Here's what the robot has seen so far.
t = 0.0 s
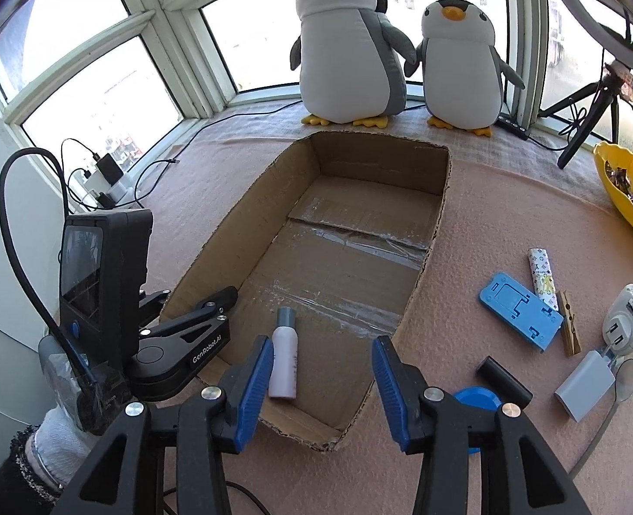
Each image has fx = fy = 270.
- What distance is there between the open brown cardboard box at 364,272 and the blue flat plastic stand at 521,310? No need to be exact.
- 14 centimeters.
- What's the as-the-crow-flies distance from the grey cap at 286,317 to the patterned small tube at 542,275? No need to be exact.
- 23 centimeters.
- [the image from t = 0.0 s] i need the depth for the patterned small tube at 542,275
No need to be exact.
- 18 centimeters.
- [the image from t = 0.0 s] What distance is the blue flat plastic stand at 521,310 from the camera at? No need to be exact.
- 17 centimeters.
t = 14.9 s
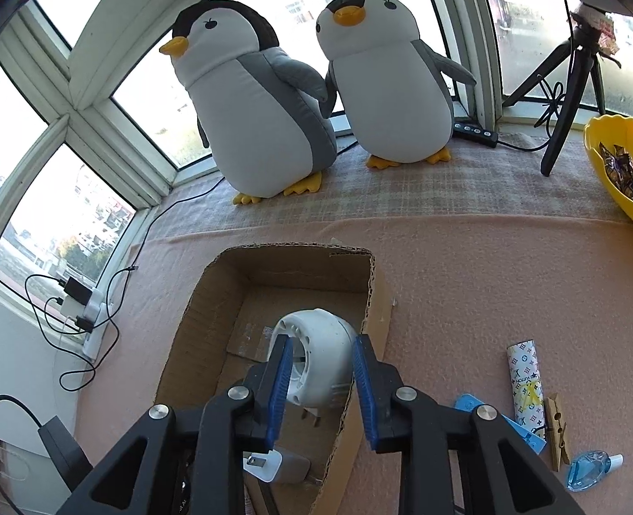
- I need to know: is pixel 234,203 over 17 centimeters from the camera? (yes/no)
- Yes.
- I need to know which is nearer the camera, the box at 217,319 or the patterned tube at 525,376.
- The patterned tube.
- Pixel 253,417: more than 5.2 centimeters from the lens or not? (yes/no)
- Yes.
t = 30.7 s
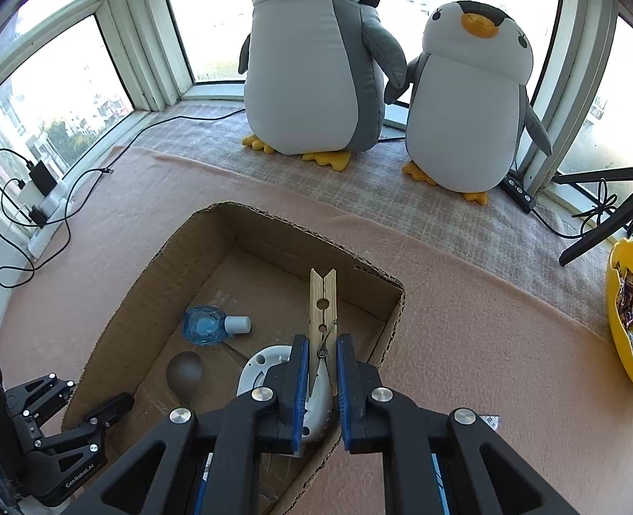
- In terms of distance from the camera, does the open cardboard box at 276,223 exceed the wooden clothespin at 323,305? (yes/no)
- Yes.
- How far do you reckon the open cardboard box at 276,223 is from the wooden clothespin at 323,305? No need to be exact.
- 8 centimeters.
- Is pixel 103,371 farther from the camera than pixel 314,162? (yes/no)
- No.
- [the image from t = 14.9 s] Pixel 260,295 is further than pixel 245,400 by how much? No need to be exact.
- 21 centimeters.
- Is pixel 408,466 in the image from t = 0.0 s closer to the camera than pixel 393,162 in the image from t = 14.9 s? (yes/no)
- Yes.
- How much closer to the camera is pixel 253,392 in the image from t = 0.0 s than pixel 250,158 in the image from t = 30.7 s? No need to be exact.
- 24 centimeters.
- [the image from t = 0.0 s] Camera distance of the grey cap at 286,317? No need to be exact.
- 21 centimeters.
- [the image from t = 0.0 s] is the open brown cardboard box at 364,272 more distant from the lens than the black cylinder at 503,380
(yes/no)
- Yes.
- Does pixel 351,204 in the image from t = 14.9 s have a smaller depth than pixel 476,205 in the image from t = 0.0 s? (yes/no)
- No.
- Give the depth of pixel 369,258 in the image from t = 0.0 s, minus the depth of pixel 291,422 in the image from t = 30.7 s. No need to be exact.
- 18 centimeters.
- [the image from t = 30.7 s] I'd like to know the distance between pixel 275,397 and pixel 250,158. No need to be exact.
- 32 centimeters.
